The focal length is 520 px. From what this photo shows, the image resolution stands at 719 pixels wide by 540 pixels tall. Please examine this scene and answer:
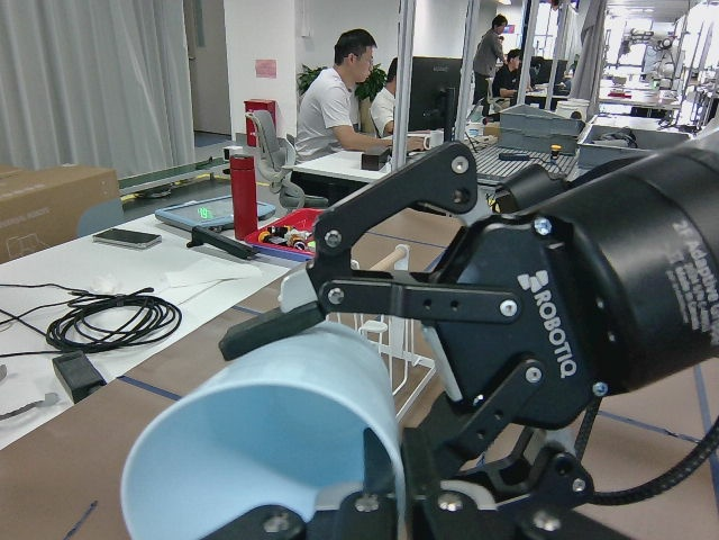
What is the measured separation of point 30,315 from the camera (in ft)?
3.243

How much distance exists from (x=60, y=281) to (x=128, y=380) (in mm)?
565

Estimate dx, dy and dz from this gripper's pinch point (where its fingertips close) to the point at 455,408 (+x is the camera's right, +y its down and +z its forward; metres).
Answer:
(0.021, -0.008, 0.027)

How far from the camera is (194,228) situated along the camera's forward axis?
1.357m

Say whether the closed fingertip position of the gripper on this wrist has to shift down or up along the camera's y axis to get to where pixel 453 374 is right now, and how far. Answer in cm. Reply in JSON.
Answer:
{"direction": "up", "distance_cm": 2.2}

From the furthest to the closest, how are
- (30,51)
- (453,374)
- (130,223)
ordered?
(30,51), (130,223), (453,374)

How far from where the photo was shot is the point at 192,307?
1044mm

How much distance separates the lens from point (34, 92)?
133.78 inches

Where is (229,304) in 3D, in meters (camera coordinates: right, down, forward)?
(-0.271, 0.066, 1.066)

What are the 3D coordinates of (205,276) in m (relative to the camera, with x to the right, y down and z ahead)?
(-0.355, 0.009, 1.177)

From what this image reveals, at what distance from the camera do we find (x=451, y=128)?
2.320 metres

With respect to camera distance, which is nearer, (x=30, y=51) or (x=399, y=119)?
(x=399, y=119)

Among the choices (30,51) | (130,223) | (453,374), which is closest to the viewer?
(453,374)

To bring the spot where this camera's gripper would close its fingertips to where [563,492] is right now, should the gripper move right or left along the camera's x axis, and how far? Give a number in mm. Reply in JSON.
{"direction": "right", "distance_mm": 60}

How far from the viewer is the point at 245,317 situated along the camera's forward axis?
33.81 inches

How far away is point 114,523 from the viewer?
0.490m

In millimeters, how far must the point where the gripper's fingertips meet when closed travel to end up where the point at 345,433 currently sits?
46

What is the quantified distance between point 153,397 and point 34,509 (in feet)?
0.605

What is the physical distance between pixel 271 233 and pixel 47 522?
93.2cm

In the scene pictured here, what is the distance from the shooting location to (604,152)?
1.920m

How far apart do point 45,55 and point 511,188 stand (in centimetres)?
408.0

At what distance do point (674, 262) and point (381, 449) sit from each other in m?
0.104

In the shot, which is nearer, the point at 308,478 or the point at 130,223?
the point at 308,478

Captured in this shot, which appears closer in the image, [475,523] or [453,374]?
[475,523]

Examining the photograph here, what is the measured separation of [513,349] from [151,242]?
4.287ft

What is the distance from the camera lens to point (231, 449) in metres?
0.189

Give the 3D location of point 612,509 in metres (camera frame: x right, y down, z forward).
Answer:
(0.256, 0.242, 0.531)
